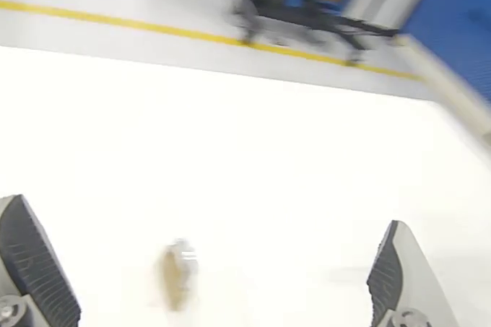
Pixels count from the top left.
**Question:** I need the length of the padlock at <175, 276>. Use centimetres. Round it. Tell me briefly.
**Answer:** Along its longest axis, the padlock at <175, 276> measures 6 centimetres.

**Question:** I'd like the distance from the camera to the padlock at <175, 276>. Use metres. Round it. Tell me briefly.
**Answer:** Relative to the camera, the padlock at <175, 276> sits at a depth of 0.27 metres.

